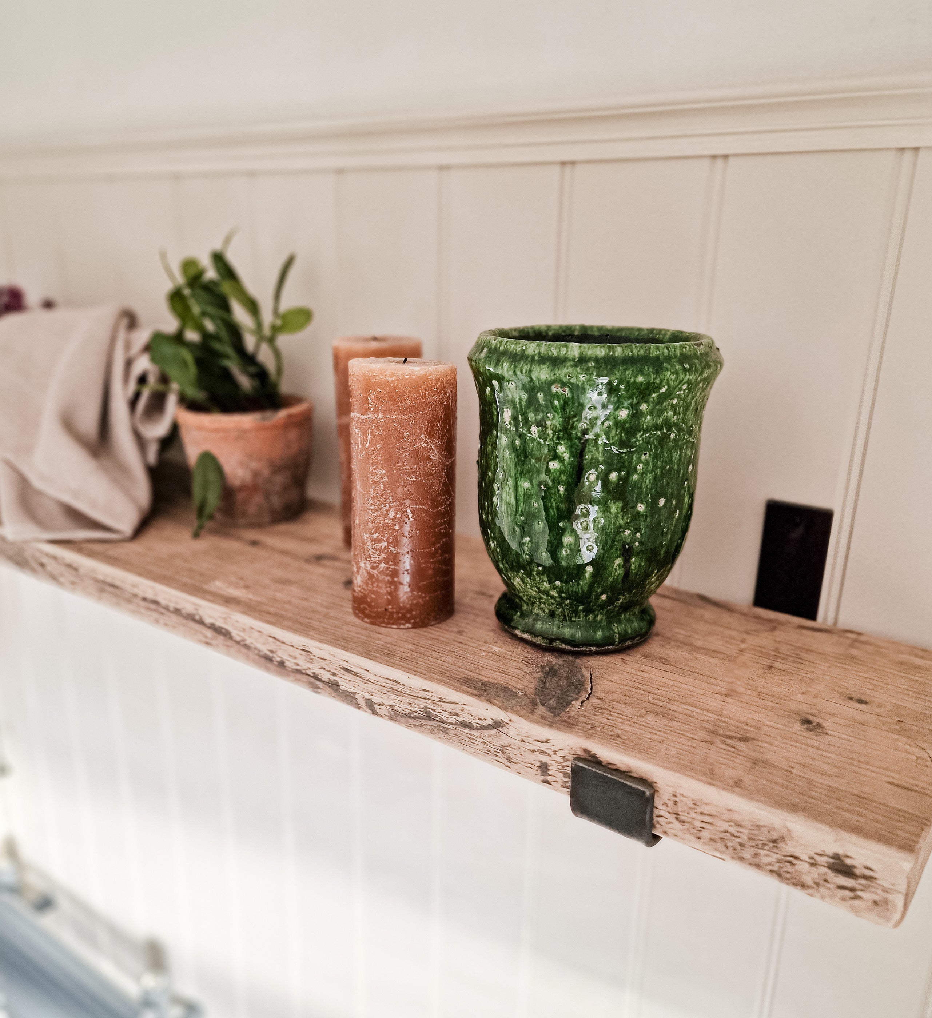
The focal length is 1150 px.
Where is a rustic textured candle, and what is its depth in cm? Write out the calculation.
Position in the image: (402, 490)
Edge pixels: (400, 357), (404, 628)
Size in pixels = √((404 - 400)² + (628 - 357)²) = 271 px
Physical size ≈ 17.1 cm
Distance from the camera = focal length · physical size / size in pixels = 1150 · 17.1 / 271 = 72.6 cm
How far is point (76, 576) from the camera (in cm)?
87.1
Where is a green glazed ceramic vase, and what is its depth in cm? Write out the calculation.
Position in the image: (586, 475)
Edge pixels: (570, 648), (601, 328)
Size in pixels = √((601 - 570)² + (648 - 328)²) = 321 px
Physical size ≈ 18.8 cm
Distance from the camera = focal length · physical size / size in pixels = 1150 · 18.8 / 321 = 67.4 cm
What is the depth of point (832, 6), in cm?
69.5
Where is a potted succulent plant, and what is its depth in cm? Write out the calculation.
Position in the image: (234, 393)
Edge pixels: (212, 252), (259, 523)
Size in pixels = √((259 - 212)² + (523 - 252)²) = 275 px
Physical size ≈ 21.5 cm
Distance from the camera = focal length · physical size / size in pixels = 1150 · 21.5 / 275 = 89.9 cm
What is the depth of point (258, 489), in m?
0.908
